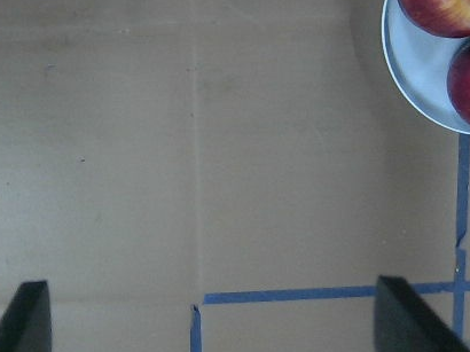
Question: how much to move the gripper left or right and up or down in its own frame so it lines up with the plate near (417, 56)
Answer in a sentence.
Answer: In the end effector's frame, pointing the fingers straight at the plate near (417, 56) calls for a shift of 19.5 centimeters to the right and 6.5 centimeters up.

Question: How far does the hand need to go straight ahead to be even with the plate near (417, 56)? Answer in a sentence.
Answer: The fingertips would draw even with the plate near (417, 56) after a forward move of 29.9 centimeters.

